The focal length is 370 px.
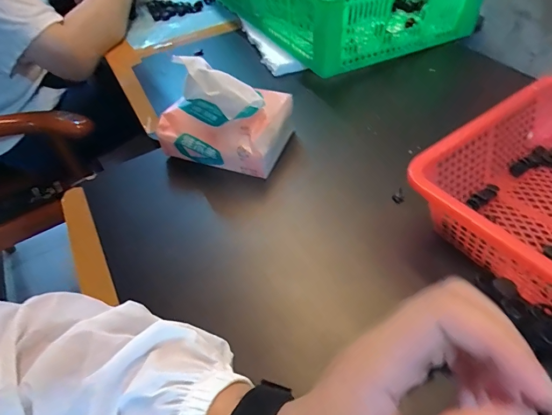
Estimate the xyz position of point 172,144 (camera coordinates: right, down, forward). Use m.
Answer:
(-0.120, -0.073, 0.425)

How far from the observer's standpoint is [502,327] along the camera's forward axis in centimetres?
13.3

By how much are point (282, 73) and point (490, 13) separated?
1.238 feet

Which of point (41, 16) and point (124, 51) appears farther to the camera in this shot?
point (124, 51)

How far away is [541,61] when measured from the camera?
579 mm

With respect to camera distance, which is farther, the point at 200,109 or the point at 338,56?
the point at 338,56

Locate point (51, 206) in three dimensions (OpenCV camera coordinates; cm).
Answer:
(-48.8, -0.2, 79.6)

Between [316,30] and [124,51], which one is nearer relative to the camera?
[316,30]

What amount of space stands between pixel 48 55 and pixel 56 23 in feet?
0.43

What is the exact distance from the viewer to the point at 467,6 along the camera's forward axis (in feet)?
1.82

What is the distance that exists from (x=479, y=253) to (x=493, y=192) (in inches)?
3.74

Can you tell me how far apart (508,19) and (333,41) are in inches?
13.22

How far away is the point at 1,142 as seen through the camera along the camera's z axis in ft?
2.50

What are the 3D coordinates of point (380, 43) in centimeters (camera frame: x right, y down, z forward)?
(15.0, -23.5, 52.6)

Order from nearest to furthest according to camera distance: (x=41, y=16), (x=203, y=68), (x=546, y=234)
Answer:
(x=546, y=234)
(x=203, y=68)
(x=41, y=16)

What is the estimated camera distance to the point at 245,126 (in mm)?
393

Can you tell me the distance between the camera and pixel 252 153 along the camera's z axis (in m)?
0.39

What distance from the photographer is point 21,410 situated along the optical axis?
21.5 centimetres

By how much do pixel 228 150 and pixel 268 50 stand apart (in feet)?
0.91

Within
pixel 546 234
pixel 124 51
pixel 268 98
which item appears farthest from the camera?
pixel 124 51

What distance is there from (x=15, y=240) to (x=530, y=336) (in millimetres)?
916

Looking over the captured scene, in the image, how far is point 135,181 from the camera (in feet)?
1.49

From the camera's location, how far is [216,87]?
38.0 cm
